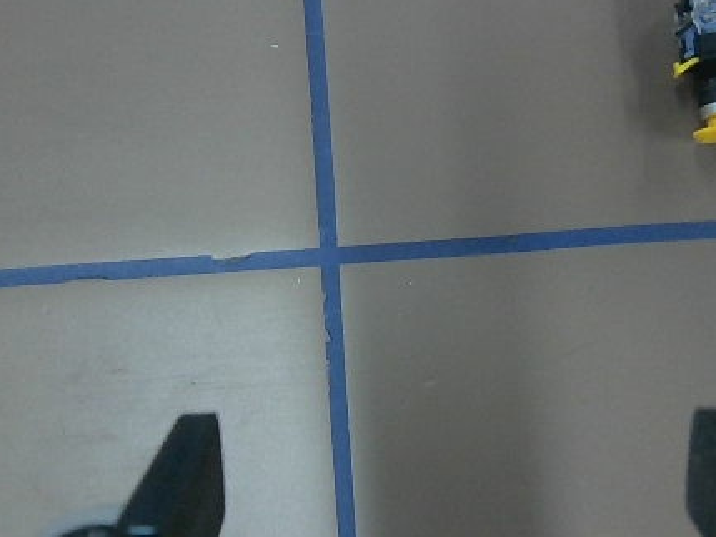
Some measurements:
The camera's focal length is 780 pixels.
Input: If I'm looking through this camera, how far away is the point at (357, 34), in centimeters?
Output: The depth is 41.4 cm.
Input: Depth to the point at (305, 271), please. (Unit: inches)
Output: The point at (305, 271) sits about 16.7 in away.
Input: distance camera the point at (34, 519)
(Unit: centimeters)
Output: Its depth is about 43.8 cm.
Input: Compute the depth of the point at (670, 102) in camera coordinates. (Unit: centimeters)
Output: 41.1 cm, roughly.
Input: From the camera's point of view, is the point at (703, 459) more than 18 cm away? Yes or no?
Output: no
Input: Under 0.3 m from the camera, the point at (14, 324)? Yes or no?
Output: no
